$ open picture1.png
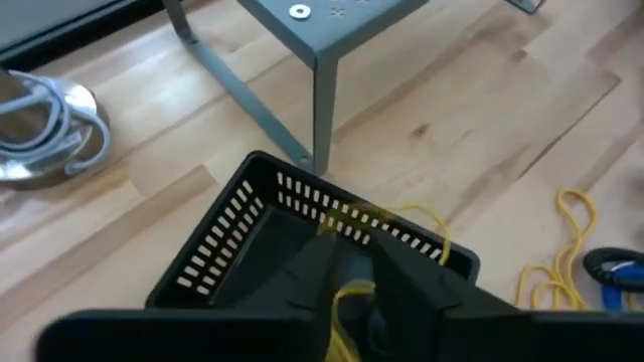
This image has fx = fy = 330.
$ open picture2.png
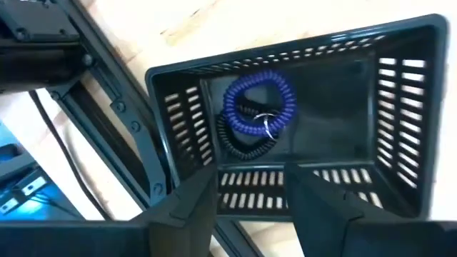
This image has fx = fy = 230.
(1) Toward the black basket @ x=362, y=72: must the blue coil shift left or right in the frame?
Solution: right
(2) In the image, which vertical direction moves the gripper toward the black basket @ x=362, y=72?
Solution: up
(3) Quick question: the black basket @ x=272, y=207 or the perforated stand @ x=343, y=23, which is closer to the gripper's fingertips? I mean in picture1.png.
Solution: perforated stand
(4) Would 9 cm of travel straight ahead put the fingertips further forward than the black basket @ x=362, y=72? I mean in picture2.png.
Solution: yes
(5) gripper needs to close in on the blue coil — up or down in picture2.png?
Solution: up
